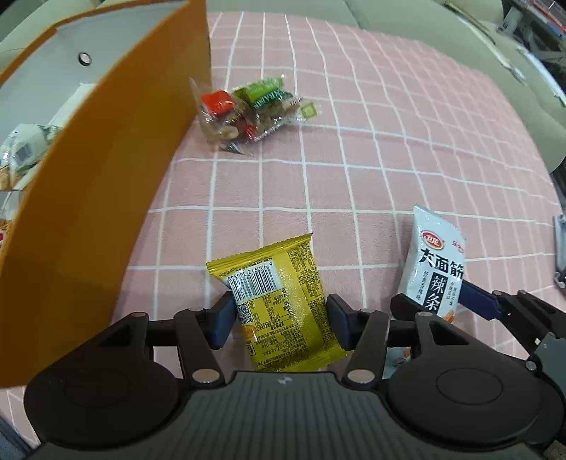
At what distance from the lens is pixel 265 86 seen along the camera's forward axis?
19.6 cm

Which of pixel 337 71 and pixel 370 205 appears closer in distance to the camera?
pixel 370 205

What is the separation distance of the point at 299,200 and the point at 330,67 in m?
0.20

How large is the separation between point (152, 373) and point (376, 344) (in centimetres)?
6.6

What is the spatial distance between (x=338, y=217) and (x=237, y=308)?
111 mm

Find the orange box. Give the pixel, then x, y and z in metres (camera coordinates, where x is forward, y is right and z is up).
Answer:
[88, 195], at (0.112, -0.105, 0.022)

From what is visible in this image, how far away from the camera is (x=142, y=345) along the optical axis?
0.07 metres

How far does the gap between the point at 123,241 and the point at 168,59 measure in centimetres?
13.3

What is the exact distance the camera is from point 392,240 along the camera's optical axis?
20.8 cm

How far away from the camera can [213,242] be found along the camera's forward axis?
189mm

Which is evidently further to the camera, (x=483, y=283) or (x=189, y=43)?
(x=483, y=283)

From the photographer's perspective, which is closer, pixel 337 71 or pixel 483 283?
pixel 483 283

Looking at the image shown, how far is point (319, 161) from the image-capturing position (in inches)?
8.84

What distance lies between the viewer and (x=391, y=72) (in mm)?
300

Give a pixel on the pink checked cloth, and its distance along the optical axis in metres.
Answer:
(389, 159), 0.237 metres

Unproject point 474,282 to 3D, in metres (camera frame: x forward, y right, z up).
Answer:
(0.204, 0.184, -0.044)

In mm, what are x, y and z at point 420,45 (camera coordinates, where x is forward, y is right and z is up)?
(375, 276, 388)

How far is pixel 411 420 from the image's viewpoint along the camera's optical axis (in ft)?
0.14

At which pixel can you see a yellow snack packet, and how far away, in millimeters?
(279, 301), 145 millimeters

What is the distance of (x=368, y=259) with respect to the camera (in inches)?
7.88
